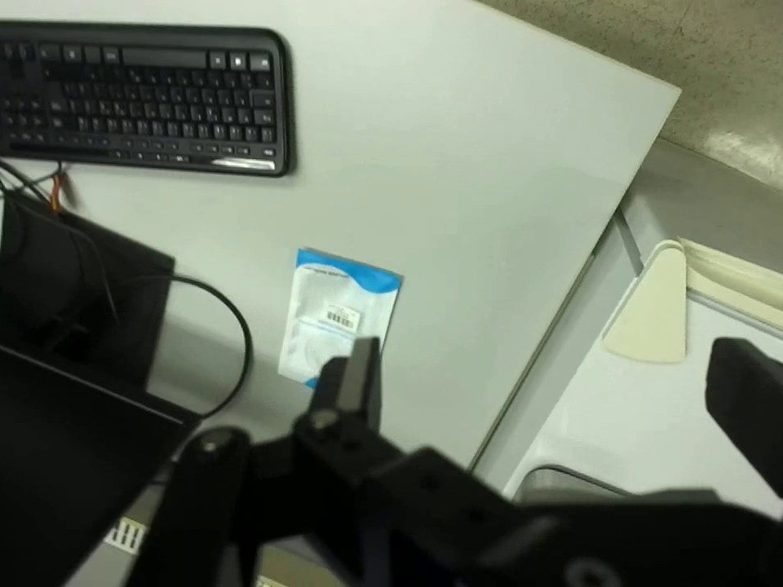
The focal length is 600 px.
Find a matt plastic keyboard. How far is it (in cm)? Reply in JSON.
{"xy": [110, 102], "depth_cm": 71.1}
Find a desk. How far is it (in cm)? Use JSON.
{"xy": [481, 244], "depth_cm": 71.9}
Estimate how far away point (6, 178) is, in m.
0.796
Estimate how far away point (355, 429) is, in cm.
11.3
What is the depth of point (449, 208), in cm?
70.8
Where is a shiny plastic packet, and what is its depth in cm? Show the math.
Position in the image: (339, 319)
Edges: (287, 311), (385, 336)
Size in pixels = √((385 - 287)² + (336 - 311)²) = 101 px
Physical size ≈ 13.6 cm
Depth = focal length · physical size / size in pixels = 600 · 13.6 / 101 = 80.8 cm
